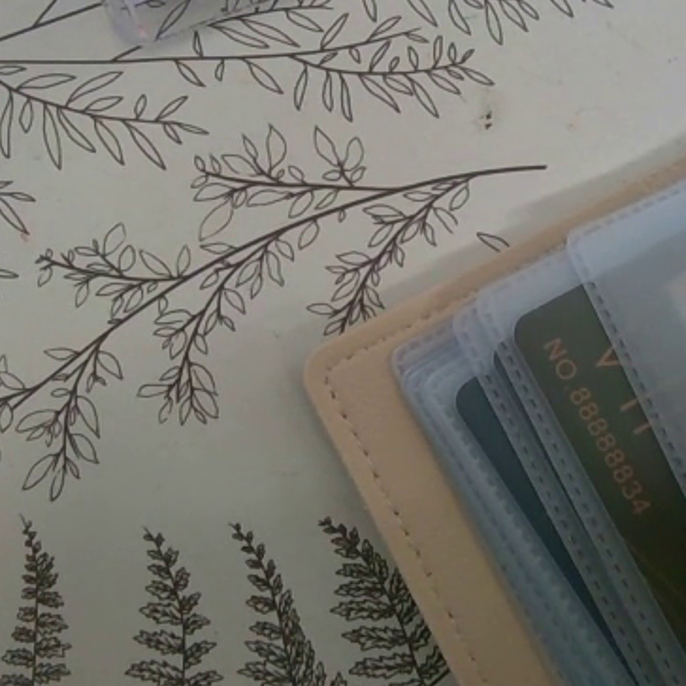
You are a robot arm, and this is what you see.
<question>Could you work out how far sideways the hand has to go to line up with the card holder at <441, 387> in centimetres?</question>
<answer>1.5 centimetres to the right.</answer>
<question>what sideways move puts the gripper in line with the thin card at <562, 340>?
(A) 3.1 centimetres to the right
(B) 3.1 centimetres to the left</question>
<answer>(A)</answer>
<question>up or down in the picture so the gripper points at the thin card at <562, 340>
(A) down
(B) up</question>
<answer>(B)</answer>
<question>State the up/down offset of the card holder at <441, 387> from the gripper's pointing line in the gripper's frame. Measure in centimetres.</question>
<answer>0.7 centimetres up.</answer>
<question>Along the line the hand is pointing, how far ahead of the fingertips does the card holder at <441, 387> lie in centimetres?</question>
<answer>1.7 centimetres.</answer>
